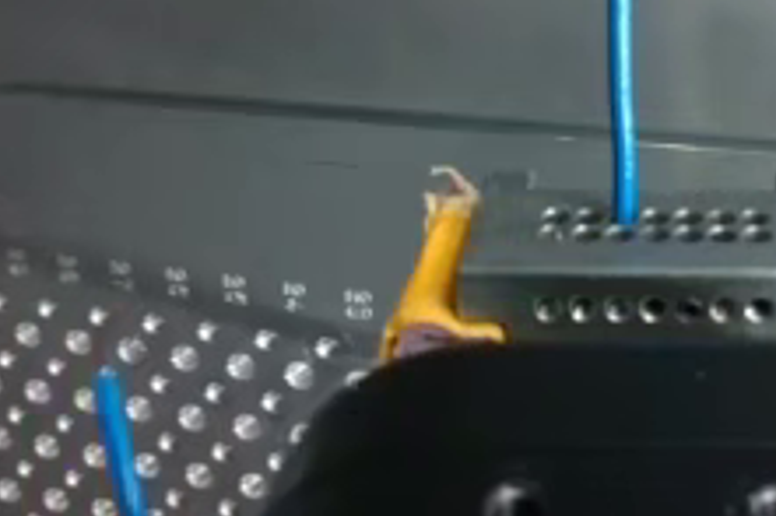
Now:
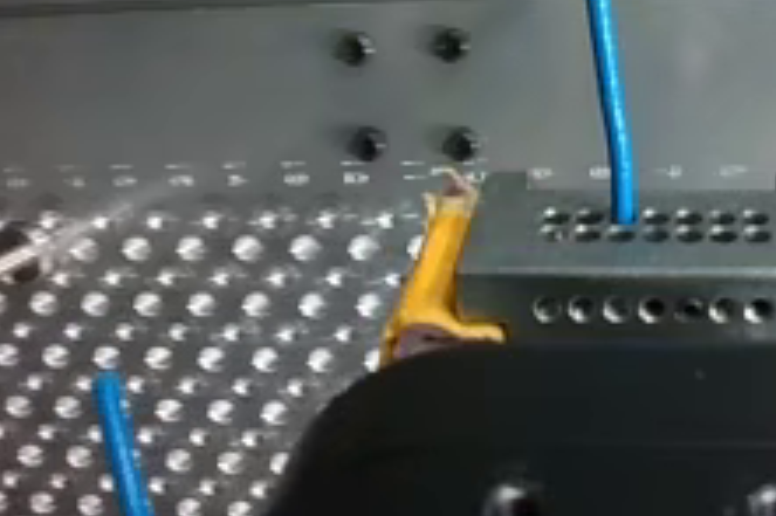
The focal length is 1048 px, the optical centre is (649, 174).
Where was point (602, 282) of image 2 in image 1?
moved
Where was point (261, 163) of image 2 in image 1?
out of view
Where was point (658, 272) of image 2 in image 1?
moved
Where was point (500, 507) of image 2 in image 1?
on the gripper
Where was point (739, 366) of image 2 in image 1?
on the gripper
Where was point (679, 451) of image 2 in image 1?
on the gripper
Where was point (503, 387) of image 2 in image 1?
on the gripper
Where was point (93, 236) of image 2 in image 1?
out of view
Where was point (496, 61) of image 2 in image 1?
out of view
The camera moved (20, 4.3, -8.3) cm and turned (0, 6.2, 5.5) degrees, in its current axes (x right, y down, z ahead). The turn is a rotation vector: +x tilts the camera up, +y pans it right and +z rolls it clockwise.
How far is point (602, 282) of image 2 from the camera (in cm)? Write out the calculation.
Match in image 1: it moved, so can't triangulate
Depth by eye ≈ 11.1 cm
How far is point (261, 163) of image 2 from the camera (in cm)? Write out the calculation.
Match in image 1: out of view, so can't triangulate
Depth by eye ≈ 33.8 cm
